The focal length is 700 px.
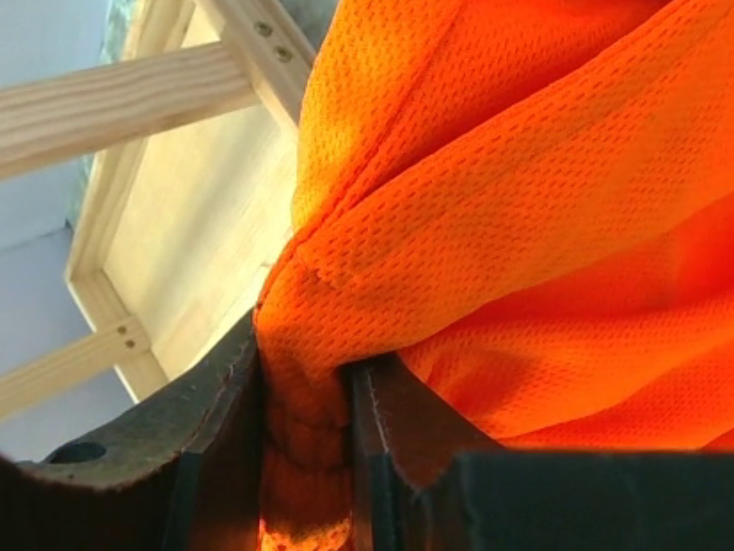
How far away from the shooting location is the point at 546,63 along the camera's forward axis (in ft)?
0.407

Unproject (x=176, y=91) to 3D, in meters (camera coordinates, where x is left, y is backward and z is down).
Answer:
(0.118, -0.423, -0.114)

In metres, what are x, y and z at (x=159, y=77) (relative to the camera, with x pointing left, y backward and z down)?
(0.129, -0.420, -0.123)

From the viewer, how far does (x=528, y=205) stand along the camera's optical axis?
0.392 feet

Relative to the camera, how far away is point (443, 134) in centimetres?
11.8

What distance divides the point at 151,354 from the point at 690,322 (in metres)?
0.820

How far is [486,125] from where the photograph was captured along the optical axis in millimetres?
113

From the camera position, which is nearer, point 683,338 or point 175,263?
point 683,338

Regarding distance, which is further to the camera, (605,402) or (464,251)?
(605,402)

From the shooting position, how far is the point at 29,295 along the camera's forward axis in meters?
0.953

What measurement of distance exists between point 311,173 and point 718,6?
0.074 meters

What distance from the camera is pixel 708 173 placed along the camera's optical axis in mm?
140

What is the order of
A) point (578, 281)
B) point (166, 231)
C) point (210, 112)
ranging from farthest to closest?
point (166, 231) → point (210, 112) → point (578, 281)

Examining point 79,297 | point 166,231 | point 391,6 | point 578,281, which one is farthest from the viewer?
point 79,297

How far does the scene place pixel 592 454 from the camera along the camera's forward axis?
0.035 m

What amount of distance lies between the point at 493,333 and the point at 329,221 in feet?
0.168

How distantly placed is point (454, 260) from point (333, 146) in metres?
0.028

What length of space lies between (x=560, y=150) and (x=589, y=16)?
0.032 metres

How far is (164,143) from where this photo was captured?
66.5 cm

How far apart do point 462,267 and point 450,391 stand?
39 millimetres

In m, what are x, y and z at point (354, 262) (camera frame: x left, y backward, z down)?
(0.002, -0.111, -0.002)

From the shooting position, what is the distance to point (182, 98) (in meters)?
0.423

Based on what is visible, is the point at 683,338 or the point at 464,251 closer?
the point at 464,251
